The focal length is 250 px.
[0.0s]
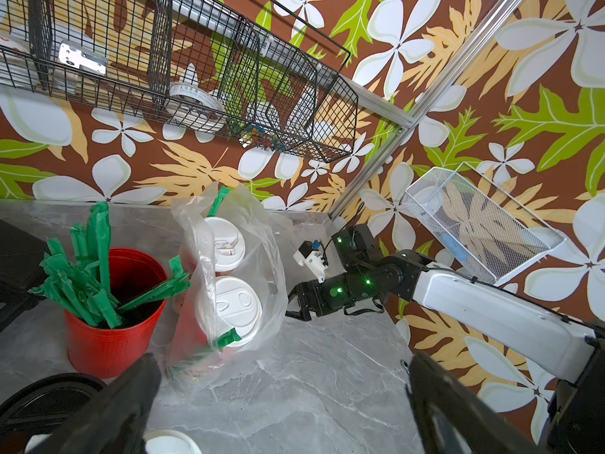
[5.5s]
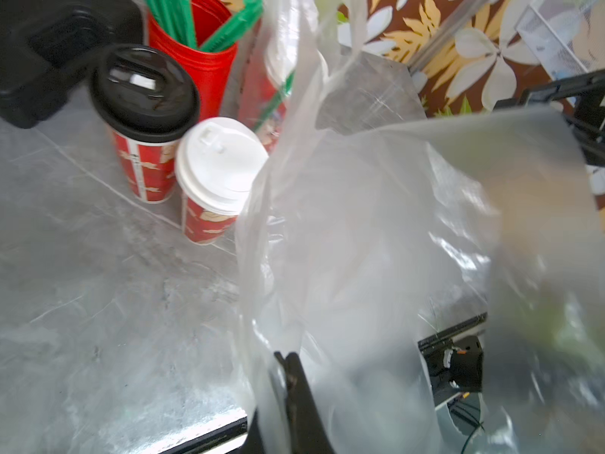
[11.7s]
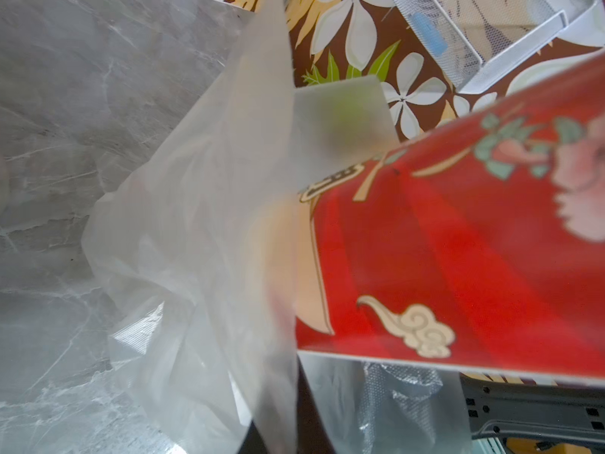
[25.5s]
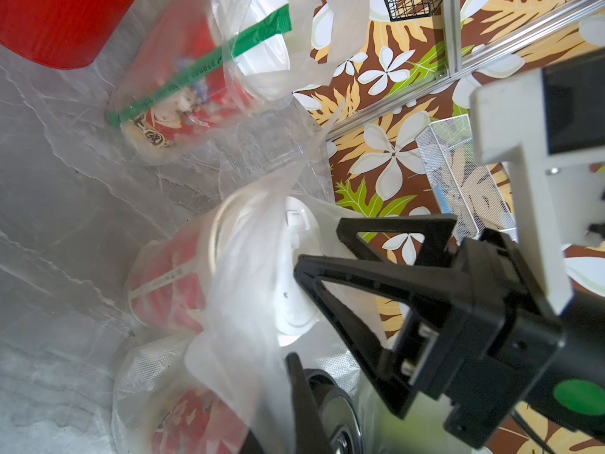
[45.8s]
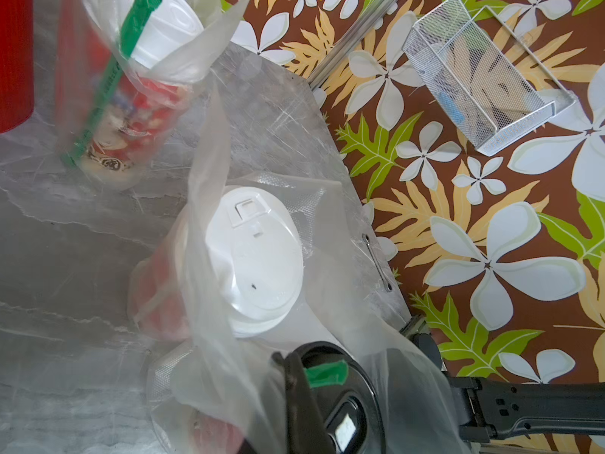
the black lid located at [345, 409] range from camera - 158 mm
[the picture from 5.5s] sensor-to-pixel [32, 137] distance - 298 mm
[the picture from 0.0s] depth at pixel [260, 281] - 354 mm
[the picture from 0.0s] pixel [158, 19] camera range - 318 mm
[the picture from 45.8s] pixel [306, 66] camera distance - 780 mm
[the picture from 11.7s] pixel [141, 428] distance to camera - 246 mm
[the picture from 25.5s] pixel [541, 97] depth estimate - 103 mm
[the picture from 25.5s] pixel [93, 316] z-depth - 205 mm
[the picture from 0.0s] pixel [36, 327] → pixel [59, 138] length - 282 mm
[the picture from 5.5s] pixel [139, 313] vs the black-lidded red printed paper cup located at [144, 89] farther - pixel [139, 313]
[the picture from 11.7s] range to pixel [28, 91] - 271 mm
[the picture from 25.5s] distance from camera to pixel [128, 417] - 205 mm
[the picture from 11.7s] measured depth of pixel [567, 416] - 283 mm
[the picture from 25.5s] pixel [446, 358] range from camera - 104 mm
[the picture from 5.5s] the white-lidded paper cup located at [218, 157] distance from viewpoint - 218 mm
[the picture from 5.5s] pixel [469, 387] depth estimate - 471 mm
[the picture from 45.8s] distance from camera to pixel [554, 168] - 519 mm
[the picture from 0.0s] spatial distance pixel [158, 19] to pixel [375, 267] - 456 mm
